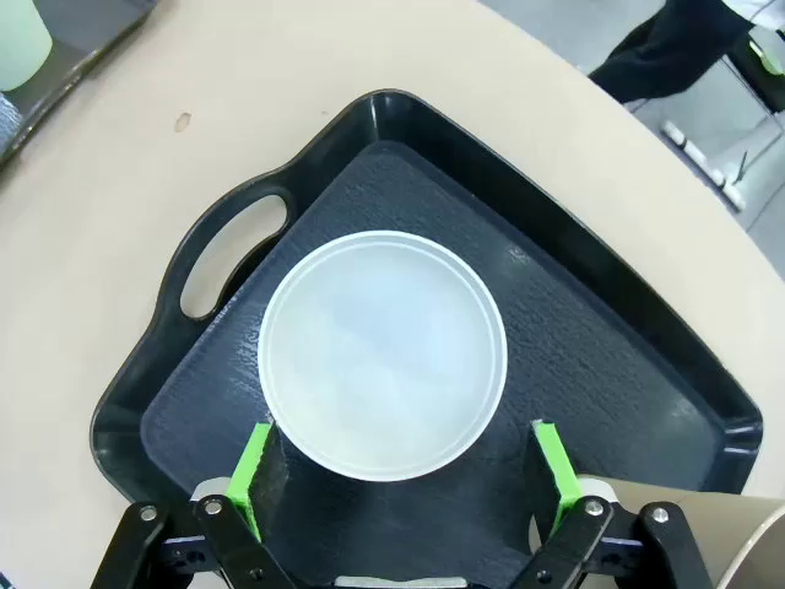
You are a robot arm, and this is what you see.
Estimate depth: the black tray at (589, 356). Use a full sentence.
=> From the viewpoint of this photo, the black tray at (589, 356) is 10.5 inches away.
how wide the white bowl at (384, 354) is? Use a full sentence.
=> The width of the white bowl at (384, 354) is 4.5 inches.
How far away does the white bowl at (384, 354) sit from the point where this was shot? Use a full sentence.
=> The camera is separated from the white bowl at (384, 354) by 9.5 inches.
